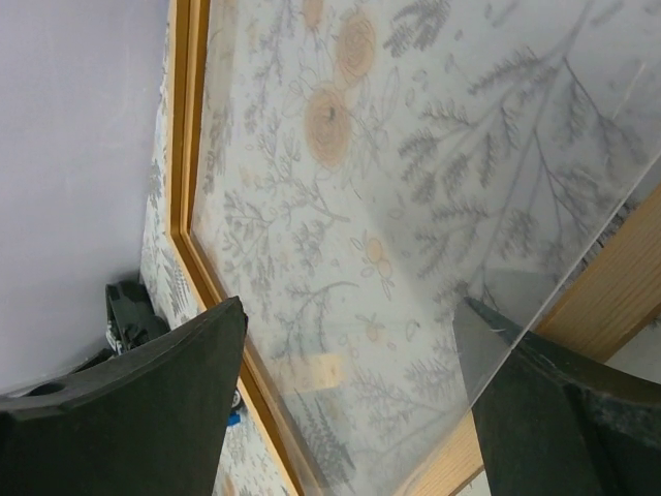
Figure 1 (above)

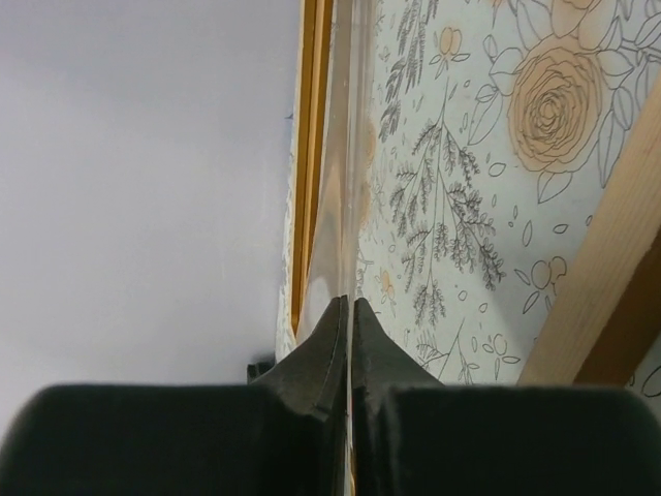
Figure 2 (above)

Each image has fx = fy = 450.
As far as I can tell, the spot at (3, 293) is 23 in from the camera.
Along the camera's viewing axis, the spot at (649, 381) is 4 in out.
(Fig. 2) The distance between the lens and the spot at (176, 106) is 19 in.
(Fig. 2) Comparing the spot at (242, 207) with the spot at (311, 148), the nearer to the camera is the spot at (311, 148).
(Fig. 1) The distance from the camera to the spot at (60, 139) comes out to 18 in.
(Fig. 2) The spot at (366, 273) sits 12 in from the camera.
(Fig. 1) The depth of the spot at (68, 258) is 24 in.
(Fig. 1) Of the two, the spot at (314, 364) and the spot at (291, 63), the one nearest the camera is the spot at (291, 63).
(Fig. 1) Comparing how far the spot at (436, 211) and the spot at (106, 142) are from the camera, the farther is the spot at (106, 142).
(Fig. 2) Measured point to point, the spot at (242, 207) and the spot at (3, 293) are 13 in apart.
